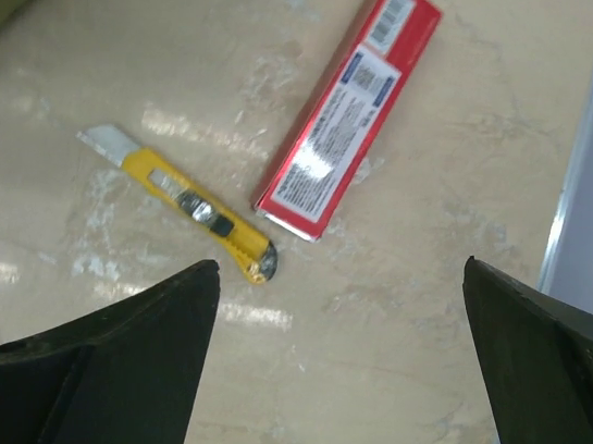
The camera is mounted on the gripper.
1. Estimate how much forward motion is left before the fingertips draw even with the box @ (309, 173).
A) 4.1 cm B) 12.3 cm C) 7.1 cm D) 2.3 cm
B
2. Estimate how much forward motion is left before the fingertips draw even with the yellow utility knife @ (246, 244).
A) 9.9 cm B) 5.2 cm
A
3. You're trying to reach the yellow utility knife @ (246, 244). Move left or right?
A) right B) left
B
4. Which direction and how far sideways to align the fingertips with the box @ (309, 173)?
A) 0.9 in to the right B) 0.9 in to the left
B
